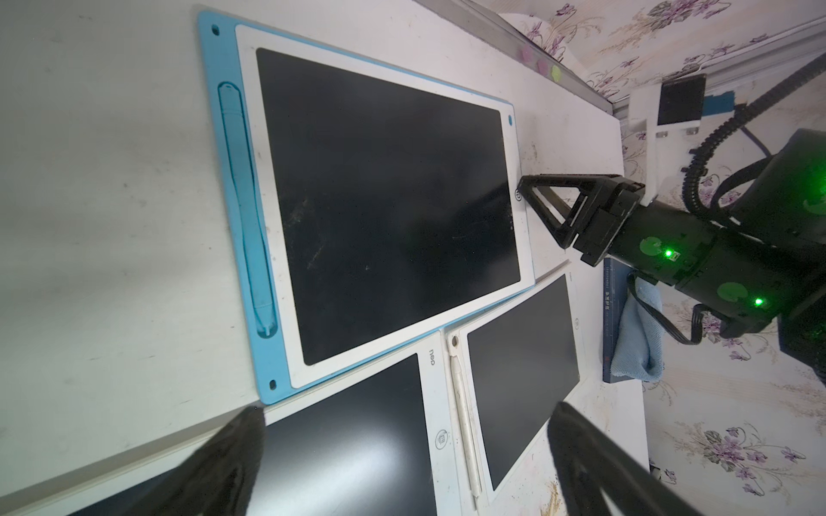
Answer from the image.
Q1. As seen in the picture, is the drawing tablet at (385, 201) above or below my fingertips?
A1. The drawing tablet at (385, 201) appears above the fingertips in the picture.

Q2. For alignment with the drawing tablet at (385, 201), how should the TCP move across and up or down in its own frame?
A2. It's 1.6 centimeters left and 2.7 centimeters up.

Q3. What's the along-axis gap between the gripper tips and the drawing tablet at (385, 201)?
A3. 13.8 centimeters more.

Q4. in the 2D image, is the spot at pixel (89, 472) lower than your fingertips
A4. Yes.

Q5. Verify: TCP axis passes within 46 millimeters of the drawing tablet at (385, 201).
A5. Yes

